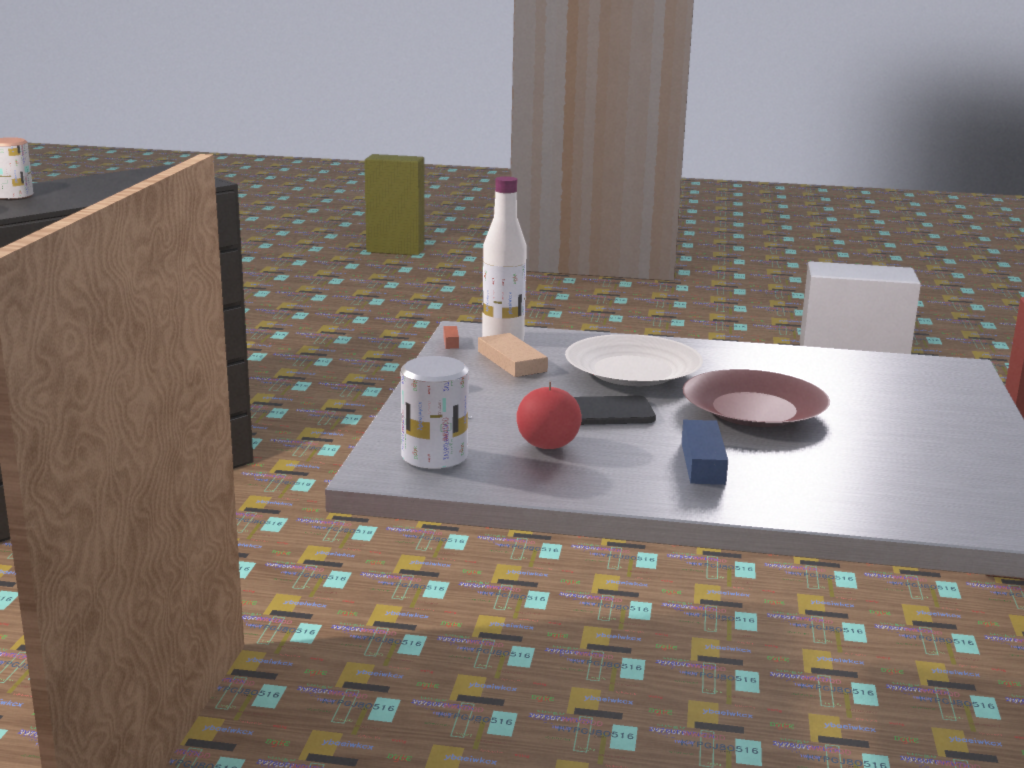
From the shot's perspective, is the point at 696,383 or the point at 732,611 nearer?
the point at 696,383

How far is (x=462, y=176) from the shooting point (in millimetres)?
5839

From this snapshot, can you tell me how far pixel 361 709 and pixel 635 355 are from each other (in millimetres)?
736

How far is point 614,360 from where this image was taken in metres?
1.73

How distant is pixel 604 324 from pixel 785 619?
1691 mm

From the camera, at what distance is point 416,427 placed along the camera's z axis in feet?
4.51

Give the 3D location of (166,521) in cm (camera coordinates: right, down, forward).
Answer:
(-49.1, 19.5, 179.8)

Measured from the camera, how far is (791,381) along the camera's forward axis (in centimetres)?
162.5

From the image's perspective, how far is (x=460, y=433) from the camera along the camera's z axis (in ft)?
4.56

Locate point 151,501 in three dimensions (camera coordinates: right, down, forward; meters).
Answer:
(-0.496, 0.162, 1.743)

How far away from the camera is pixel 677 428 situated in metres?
1.52

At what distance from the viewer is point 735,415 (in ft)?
5.08

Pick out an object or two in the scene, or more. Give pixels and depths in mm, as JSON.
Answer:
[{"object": "plate", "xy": [756, 397], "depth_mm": 1608}, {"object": "box", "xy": [513, 354], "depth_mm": 1688}]

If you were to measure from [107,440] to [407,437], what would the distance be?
447 mm

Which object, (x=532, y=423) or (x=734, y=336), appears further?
(x=734, y=336)

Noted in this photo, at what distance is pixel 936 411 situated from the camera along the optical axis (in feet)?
5.21

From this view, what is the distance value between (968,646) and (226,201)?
5.480 ft

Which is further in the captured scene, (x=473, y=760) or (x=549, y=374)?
(x=473, y=760)
